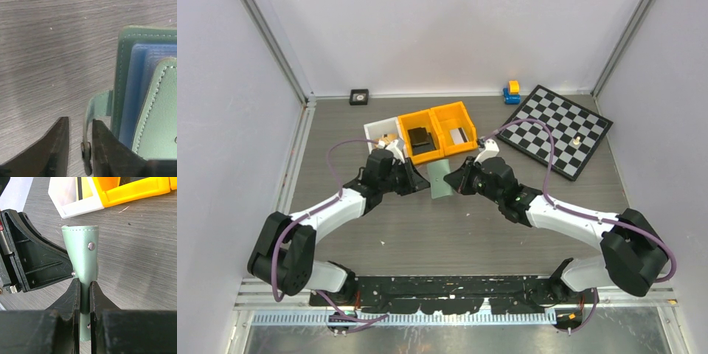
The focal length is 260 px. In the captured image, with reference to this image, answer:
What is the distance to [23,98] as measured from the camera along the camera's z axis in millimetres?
224

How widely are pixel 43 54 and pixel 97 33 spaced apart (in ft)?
0.24

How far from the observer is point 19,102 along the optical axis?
0.22 m

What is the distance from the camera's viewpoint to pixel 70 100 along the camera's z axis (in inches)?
10.29

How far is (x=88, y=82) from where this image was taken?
10.82 inches

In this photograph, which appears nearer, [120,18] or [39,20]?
[39,20]

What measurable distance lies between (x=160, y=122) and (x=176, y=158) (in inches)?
1.36

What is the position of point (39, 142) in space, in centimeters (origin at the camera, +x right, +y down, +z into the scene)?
(-2.0, 2.2, 10.1)

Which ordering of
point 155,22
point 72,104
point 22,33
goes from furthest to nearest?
point 155,22 → point 72,104 → point 22,33

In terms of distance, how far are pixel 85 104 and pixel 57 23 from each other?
0.293 feet

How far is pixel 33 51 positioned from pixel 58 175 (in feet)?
0.53

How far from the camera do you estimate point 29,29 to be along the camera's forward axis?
22.2cm

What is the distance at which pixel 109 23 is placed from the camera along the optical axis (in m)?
0.29

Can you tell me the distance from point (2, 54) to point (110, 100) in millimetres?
97

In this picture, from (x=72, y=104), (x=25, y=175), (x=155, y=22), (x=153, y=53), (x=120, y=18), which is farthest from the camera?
(x=155, y=22)

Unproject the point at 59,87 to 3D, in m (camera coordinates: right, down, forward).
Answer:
(-0.029, -0.001, 0.250)

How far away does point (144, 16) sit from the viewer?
33.0 centimetres

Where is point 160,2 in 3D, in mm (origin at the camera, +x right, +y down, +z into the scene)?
(99, -117, 350)

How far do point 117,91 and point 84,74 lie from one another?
5.53 inches

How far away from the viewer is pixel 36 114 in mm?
236

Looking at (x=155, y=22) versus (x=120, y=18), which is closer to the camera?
(x=120, y=18)

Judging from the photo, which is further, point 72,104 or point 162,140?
point 72,104

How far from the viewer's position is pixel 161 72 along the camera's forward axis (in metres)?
0.10
